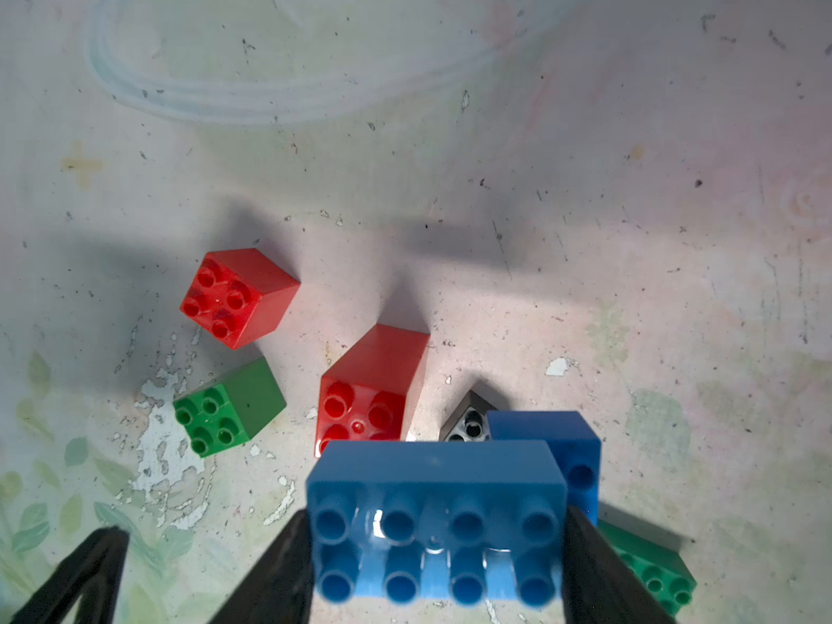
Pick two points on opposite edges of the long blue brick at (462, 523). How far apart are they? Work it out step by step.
Physical size: about 5.4 cm
Edges: (311, 523), (563, 523)
Size in the image = 563 - 311 = 252 px
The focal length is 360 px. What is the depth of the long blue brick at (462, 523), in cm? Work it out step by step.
Distance = focal length * physical size / size in the image = 360 * 5.4 / 252 = 7.7 cm
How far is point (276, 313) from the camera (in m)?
0.202
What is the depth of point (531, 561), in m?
0.078
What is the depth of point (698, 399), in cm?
19.5
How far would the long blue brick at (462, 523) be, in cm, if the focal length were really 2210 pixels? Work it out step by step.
Distance = focal length * physical size / size in the image = 2210 * 5.4 / 252 = 47.4 cm
